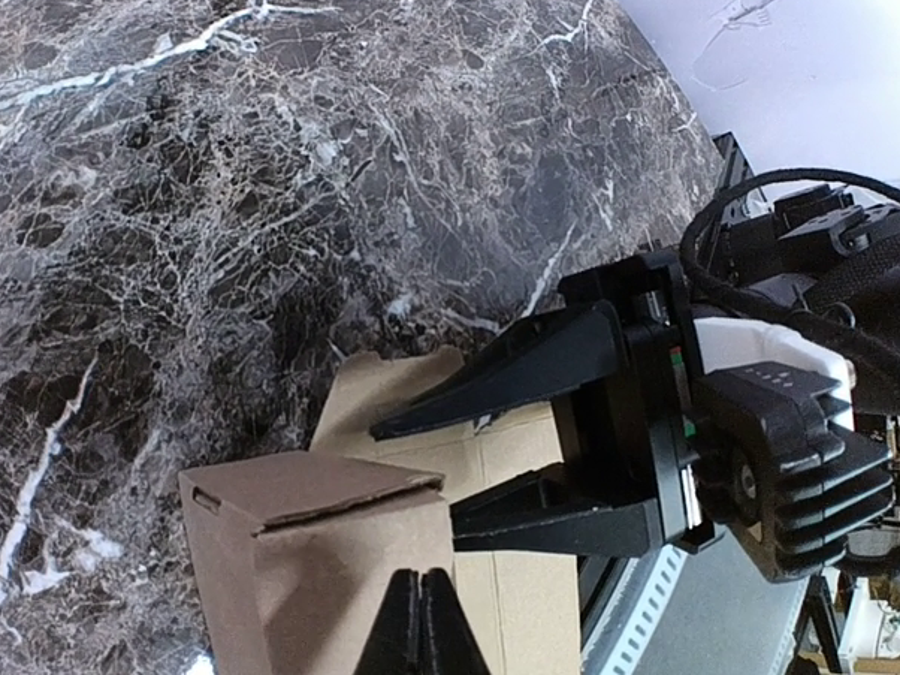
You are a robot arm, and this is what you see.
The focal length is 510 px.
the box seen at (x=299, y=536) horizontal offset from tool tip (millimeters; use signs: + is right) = -27
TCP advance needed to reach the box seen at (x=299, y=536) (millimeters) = 10
